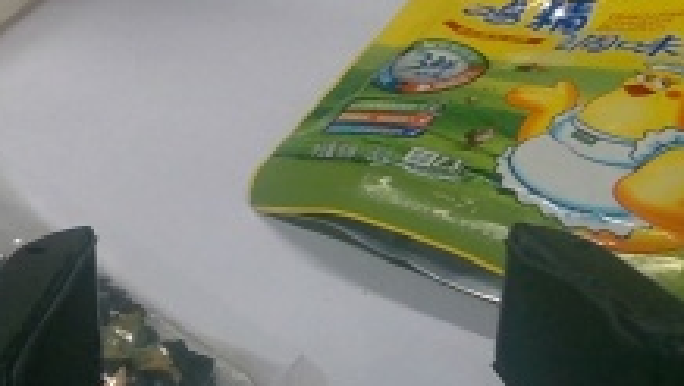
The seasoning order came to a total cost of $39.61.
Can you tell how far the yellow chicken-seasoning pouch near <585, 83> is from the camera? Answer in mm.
approximately 231 millimetres

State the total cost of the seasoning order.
The seasoning order cost $39.61 in total.

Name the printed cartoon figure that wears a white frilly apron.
A yellow chicken

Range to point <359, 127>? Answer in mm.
approximately 232 millimetres

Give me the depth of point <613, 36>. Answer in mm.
approximately 258 millimetres

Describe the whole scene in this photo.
A yellow and green pouch with a cartoon bird printed on it lies on a white surface at the upper right. Two dark gripper fingers reach in from the bottom corners. At the lower left, there is clear plastic packaging with dark, flaky contents.

